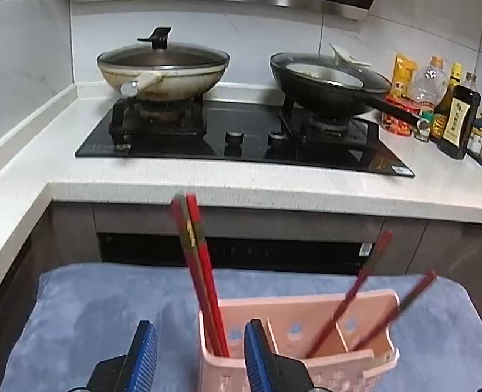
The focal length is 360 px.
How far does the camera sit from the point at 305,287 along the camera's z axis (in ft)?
1.692

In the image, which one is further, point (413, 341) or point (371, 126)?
point (371, 126)

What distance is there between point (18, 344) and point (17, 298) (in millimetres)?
135

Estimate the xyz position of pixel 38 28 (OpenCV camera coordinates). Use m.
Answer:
(-0.498, -0.447, 0.749)

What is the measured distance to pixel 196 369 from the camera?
1.245ft

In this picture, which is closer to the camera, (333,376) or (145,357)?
(145,357)

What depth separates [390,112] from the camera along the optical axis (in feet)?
2.240

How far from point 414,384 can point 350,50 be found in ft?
3.366

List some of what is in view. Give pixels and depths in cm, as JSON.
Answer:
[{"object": "white L-shaped counter", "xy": [257, 180], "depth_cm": 67.6}, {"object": "pink slotted utensil holder", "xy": [332, 374], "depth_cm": 26.8}, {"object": "blue cloth-covered table", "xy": [92, 324], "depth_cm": 40.9}, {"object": "lidded wok", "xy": [163, 68], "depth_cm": 71.8}, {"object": "black pan", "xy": [328, 83], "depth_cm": 77.4}]

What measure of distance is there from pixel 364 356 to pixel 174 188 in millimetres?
457

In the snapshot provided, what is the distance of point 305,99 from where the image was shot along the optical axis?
84.8 centimetres

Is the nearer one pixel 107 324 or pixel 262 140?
pixel 107 324

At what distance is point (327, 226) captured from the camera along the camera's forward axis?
28.29 inches

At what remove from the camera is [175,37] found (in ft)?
3.409

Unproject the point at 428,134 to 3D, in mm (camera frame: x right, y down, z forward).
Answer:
(614, -213, 1060)

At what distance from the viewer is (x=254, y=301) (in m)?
0.299

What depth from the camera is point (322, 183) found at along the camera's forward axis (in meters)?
0.693

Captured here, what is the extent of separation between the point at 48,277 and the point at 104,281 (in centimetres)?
13.0
